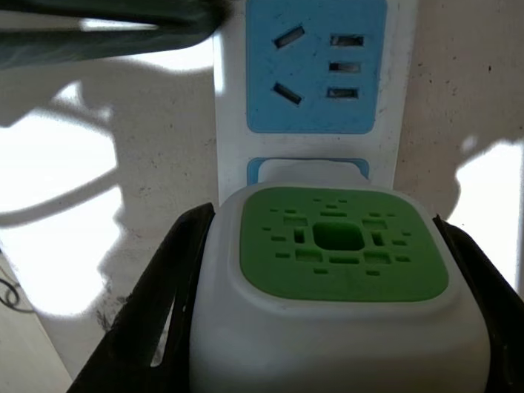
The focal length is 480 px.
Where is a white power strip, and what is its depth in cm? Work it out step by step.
Location: (243, 146)
Opposite edges: (216, 91), (405, 91)
Apparent span = 405 - 216 = 189 px
True span ~ 6.1 cm
Distance from the camera = focal length * true span / apparent span = 480 * 6.1 / 189 = 15.5 cm
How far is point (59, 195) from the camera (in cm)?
17.7
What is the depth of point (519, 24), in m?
0.148
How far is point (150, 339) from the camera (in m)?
0.082
